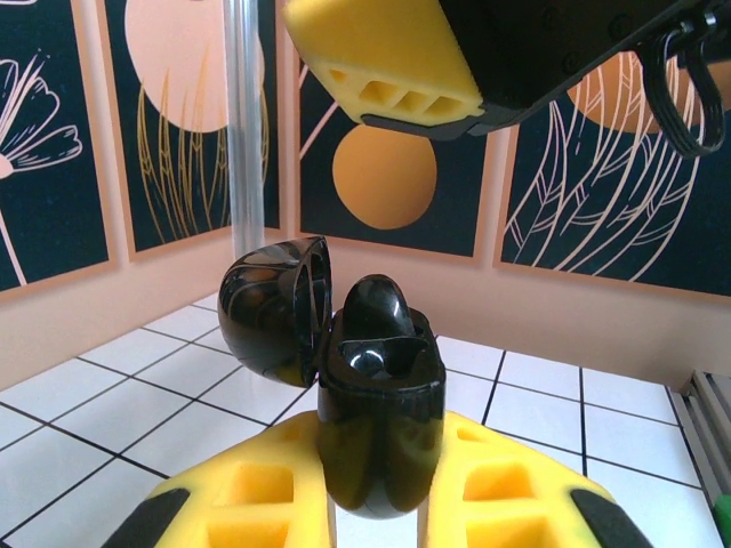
- depth check: the spot at (392, 444) beyond the spot at (131, 376)? Answer yes or no.
- No
- Relative to the camera, is the spot at (679, 416) farther off than the spot at (660, 83)? Answer yes or no.
- Yes
- Give the depth of the spot at (657, 320) relative to the camera. I need it in cm. A rough figure will do.
- 62 cm, roughly.
- The spot at (131, 376) from the spot at (150, 372), distance, in cm? A rough figure will do.
- roughly 2 cm
- does the spot at (661, 389) sit further than 100 cm away from the lens
Answer yes or no.
- No
- How far off is the spot at (150, 372) from whoever took this picture, in cm? A rough figure will do.
- Approximately 55 cm.
- Estimate, in the real 3D scene, the distance from the spot at (661, 389) to the spot at (679, 416). I need it in cm. A rough figure will do.
- I'd say 6 cm.
- How distant is the spot at (392, 444) from the spot at (660, 83), in cm? A rough figure will do.
- That's roughly 15 cm.
